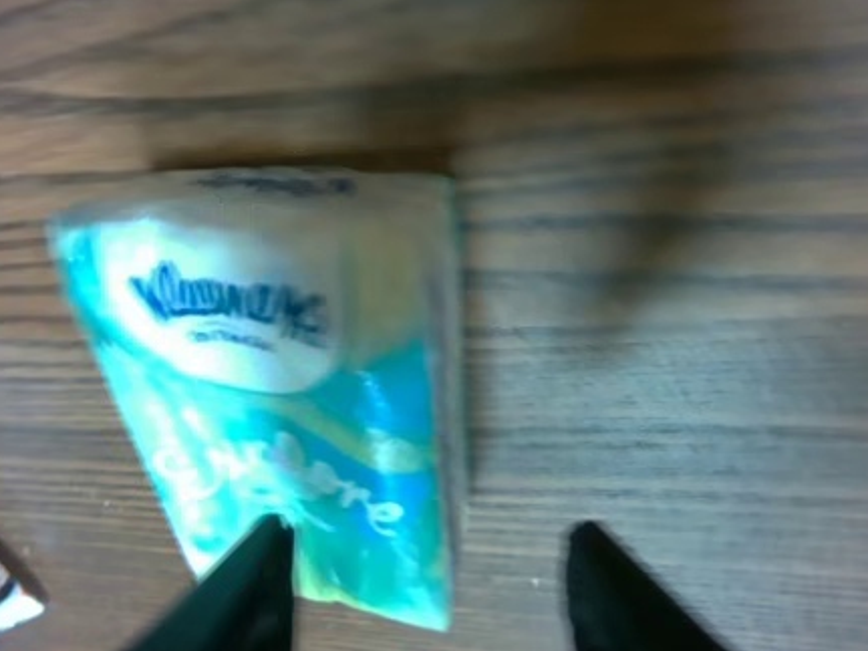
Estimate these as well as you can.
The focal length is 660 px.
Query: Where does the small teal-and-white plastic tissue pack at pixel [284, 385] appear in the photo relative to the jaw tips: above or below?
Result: In the photo, the small teal-and-white plastic tissue pack at pixel [284, 385] is above the jaw tips.
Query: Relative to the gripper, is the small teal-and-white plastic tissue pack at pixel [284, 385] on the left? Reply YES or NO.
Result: YES
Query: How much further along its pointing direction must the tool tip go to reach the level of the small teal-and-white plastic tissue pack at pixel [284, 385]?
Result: 8mm more.
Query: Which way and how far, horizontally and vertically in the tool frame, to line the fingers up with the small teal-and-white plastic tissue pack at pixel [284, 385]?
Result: Shift 23mm left and 23mm up.
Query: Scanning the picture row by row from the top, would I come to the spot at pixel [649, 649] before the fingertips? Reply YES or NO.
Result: NO.
